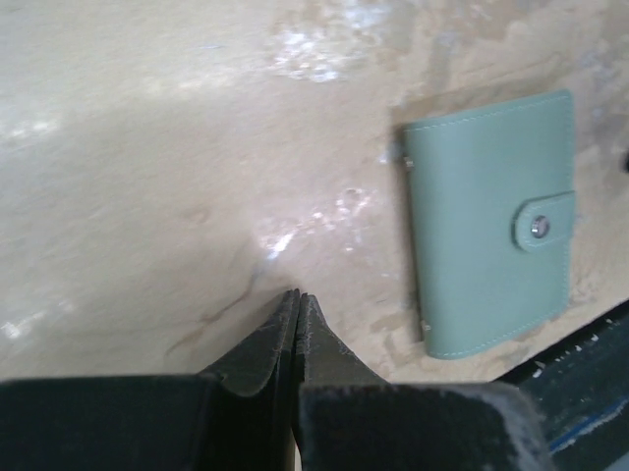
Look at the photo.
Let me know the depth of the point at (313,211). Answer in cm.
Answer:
Roughly 14.6 centimeters.
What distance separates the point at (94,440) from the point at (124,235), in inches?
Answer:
Looks like 4.2 inches.
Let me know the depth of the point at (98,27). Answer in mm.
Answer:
I'd say 108 millimeters.
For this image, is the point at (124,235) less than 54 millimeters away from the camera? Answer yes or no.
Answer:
no
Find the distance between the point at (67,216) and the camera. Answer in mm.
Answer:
Maybe 117 millimeters.
